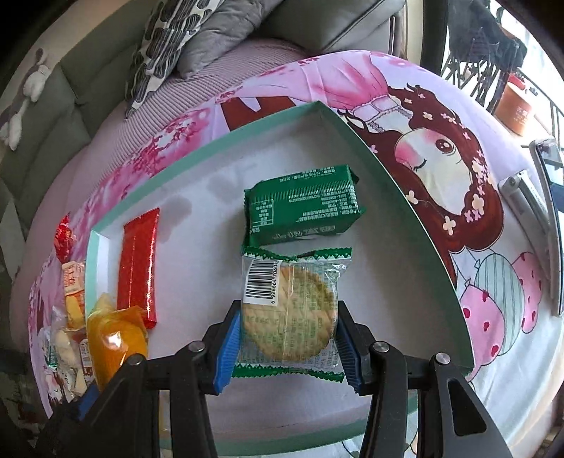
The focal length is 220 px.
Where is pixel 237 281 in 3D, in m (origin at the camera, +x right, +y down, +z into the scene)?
(-0.034, 0.023, 0.148)

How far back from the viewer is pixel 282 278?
4.17 inches

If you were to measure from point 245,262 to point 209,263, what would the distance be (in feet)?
0.178

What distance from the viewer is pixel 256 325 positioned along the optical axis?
0.330 ft

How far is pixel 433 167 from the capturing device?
142 millimetres

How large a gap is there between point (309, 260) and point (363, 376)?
6.4 cm

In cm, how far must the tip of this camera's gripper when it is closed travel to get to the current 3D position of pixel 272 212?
5.9

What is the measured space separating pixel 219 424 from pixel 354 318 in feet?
0.412

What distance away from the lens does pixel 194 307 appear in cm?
15.0

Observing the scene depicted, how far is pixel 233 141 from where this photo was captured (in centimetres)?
17.3

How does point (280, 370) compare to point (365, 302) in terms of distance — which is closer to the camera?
point (280, 370)

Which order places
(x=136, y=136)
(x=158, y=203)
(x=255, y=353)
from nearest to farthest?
(x=255, y=353)
(x=158, y=203)
(x=136, y=136)

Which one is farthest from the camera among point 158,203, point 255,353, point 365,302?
point 158,203

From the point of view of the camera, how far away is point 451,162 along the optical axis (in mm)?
138

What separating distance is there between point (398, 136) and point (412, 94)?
0.095 m

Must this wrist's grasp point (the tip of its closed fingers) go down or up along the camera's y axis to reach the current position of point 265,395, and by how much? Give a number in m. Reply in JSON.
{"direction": "down", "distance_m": 0.059}

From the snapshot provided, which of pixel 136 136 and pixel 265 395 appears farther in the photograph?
pixel 136 136

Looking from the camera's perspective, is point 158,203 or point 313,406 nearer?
point 313,406

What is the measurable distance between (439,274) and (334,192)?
0.259ft

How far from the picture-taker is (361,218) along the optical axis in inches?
5.50

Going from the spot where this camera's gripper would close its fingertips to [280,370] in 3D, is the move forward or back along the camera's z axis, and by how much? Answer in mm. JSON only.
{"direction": "back", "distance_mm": 26}

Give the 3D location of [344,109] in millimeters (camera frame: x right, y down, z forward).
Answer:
(62, -147, 188)

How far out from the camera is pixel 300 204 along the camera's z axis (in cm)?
12.8

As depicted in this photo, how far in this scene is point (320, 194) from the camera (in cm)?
12.7

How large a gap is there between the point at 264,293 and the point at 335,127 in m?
0.144

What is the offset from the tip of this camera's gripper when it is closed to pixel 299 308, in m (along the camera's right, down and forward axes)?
(0.005, -0.008, -0.030)

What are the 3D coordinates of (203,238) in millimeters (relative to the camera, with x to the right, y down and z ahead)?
(-67, -8, 168)
